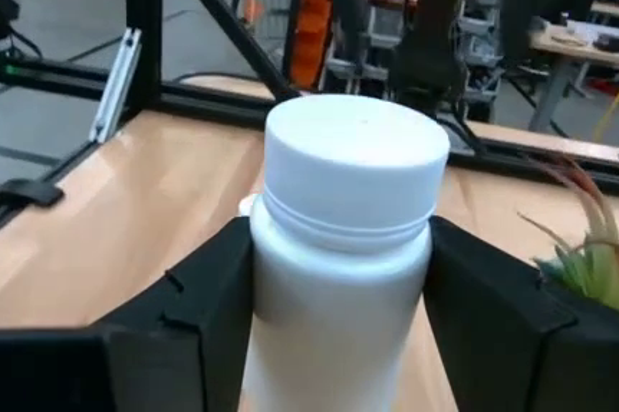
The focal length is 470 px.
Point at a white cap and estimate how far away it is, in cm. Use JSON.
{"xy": [355, 151], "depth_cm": 8.0}
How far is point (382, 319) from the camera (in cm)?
8.9
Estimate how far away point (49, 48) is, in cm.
314.4
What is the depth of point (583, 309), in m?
0.063
